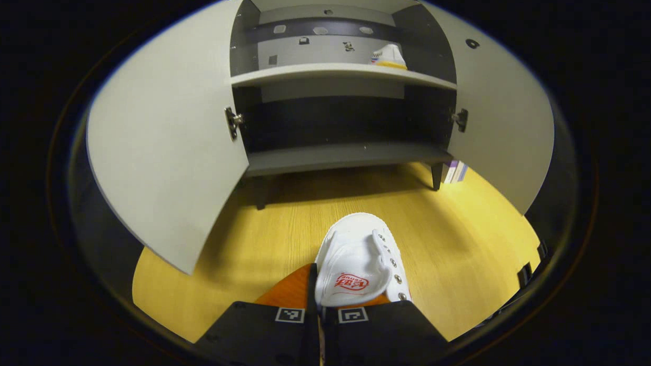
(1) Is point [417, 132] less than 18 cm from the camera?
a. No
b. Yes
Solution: a. No
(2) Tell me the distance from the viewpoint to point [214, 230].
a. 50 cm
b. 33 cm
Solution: b. 33 cm
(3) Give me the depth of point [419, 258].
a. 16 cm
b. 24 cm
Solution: b. 24 cm
